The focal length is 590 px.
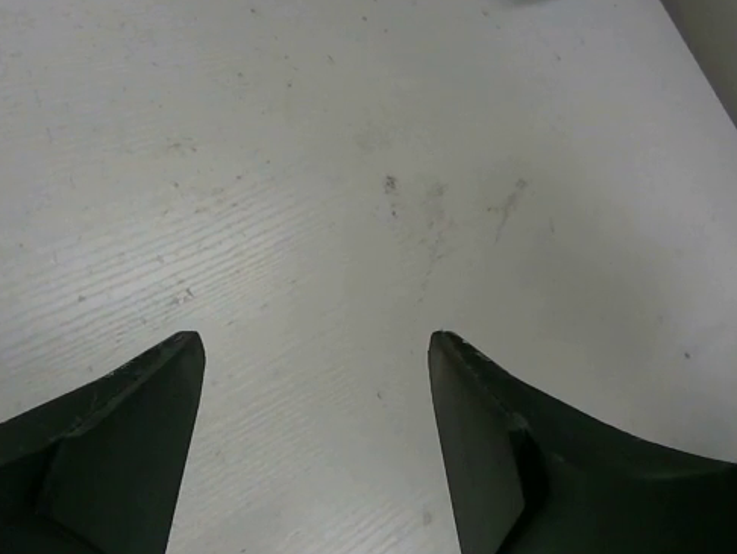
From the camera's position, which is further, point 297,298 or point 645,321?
point 645,321

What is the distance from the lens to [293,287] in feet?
0.919

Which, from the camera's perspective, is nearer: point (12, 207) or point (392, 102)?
point (12, 207)

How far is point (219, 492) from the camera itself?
23.6cm

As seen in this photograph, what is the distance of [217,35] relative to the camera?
30.2 cm

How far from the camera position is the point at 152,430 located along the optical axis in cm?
10.9

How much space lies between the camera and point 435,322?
316 mm

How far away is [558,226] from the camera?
0.386m

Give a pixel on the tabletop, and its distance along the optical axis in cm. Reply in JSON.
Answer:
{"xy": [313, 90], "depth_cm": 32.1}

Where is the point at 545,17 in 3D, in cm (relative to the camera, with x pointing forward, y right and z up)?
(44.9, 13.2, 19.4)

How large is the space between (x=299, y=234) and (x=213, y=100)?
0.259 feet

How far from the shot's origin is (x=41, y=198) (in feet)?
0.772

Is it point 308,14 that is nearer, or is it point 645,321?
point 308,14

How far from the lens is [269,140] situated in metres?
0.298

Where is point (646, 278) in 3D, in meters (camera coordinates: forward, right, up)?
(0.414, 0.190, -0.001)

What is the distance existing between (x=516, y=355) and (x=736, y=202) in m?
0.294

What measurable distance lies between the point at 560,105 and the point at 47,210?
34.1cm

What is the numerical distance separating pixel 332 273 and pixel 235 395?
3.06 inches
